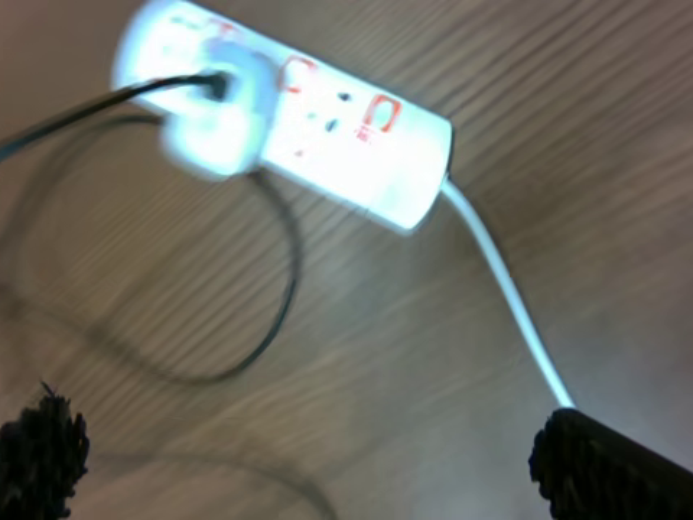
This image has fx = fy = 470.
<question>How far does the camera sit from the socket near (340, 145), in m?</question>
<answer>0.271 m.</answer>
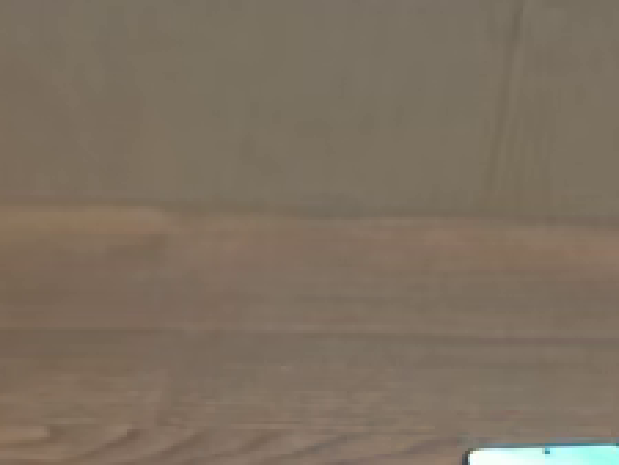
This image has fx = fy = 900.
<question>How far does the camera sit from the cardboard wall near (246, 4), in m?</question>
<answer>0.575 m.</answer>
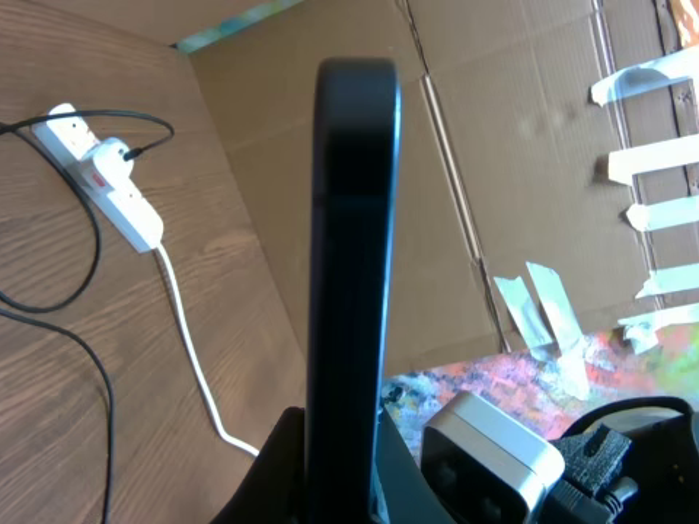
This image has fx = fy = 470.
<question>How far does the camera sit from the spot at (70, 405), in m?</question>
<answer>0.452 m.</answer>
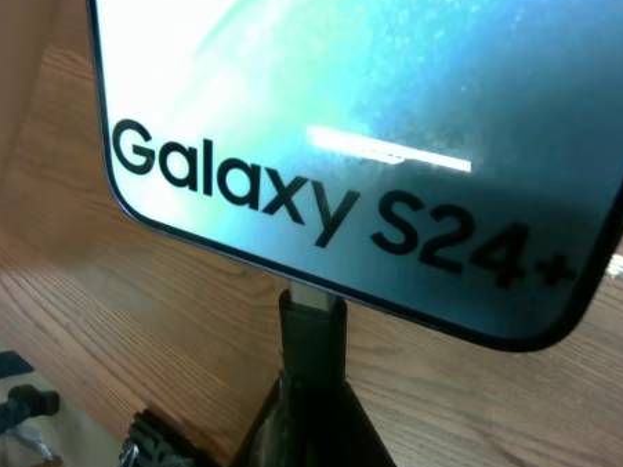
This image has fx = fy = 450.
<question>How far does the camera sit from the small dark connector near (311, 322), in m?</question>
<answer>0.084 m.</answer>
